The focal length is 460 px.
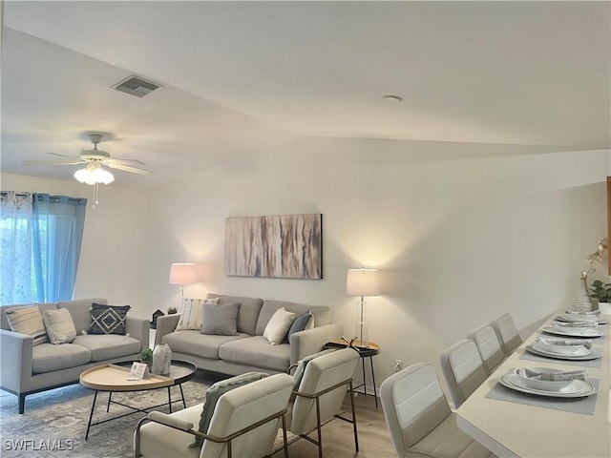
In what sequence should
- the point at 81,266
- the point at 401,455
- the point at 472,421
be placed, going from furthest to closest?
the point at 81,266 > the point at 401,455 > the point at 472,421

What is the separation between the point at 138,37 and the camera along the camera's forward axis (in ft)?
8.26

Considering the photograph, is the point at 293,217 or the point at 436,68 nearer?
the point at 436,68

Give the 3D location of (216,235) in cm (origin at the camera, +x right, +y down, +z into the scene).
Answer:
(-122, 8, 633)

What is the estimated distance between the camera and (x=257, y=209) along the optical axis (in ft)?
19.4

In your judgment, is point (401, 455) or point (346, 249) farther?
point (346, 249)

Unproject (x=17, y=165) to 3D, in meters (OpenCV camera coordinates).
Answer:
(-3.41, -0.75, 5.49)

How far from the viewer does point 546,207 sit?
3957 mm

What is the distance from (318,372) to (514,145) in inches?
104

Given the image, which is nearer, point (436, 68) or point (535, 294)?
point (436, 68)

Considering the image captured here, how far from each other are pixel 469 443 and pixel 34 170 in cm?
579

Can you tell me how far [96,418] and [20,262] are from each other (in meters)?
2.69

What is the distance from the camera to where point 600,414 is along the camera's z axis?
1.40 m

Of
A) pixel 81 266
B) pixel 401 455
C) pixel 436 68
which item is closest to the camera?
pixel 401 455

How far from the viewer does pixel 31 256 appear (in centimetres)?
579

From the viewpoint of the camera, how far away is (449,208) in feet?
14.6

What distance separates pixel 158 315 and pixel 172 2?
5.21m

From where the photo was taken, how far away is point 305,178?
5.50 meters

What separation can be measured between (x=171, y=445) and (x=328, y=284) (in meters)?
2.95

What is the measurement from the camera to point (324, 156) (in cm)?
534

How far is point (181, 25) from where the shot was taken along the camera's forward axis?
227 cm

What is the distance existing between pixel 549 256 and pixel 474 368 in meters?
2.05

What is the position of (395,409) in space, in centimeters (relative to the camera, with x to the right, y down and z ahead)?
(35, 70, 180)
